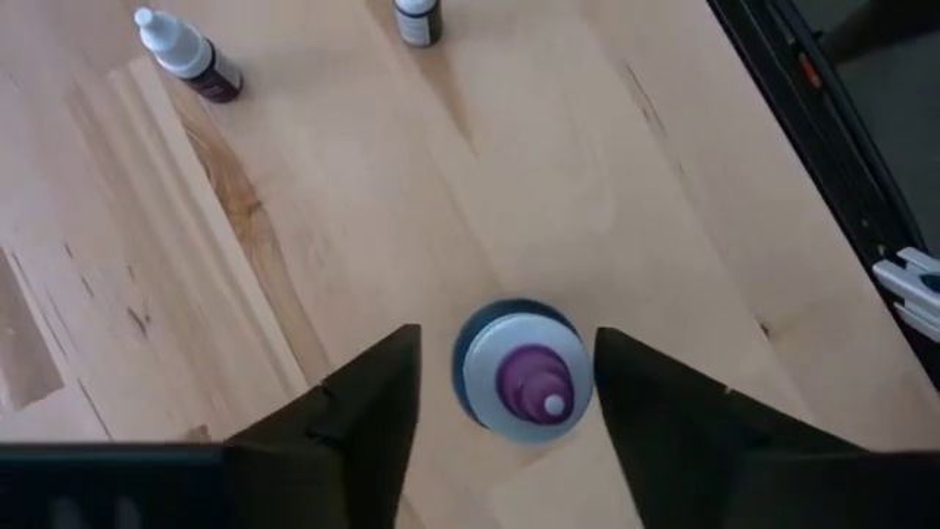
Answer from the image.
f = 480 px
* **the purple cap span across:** 15 millimeters
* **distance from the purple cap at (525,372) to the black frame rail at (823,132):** 194 millimeters
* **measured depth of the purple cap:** 93 millimeters
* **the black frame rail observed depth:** 202 millimeters
